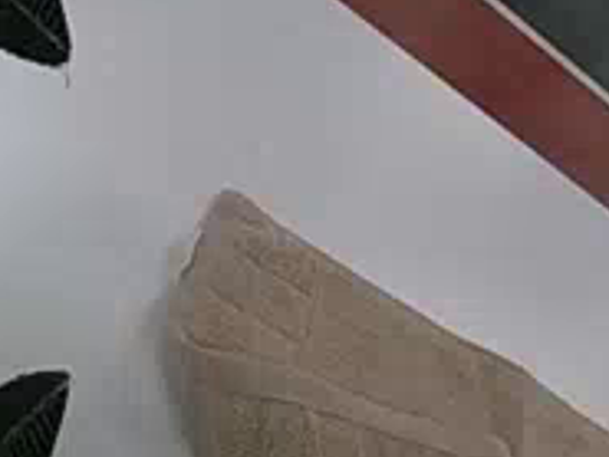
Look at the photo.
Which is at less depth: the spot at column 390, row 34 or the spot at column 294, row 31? spot at column 294, row 31
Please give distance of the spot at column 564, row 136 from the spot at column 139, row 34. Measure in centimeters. 254.8
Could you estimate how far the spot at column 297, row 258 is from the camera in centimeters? 38.8
